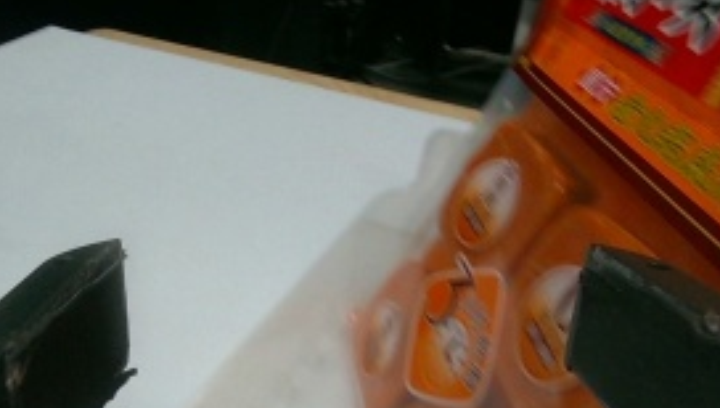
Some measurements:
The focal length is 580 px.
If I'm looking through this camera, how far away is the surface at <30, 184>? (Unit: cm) around 43.0 cm
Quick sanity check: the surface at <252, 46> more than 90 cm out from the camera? yes
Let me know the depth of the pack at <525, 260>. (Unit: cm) around 19.4 cm
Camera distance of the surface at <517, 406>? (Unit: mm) around 176 mm
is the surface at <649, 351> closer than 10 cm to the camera yes
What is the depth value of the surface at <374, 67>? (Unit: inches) around 90.1 in
